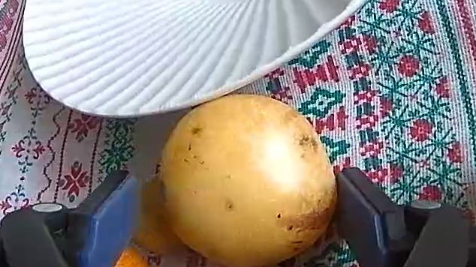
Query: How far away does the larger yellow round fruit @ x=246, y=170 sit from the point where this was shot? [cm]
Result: 12.4 cm.
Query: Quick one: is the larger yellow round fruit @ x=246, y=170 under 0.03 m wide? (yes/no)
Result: No.
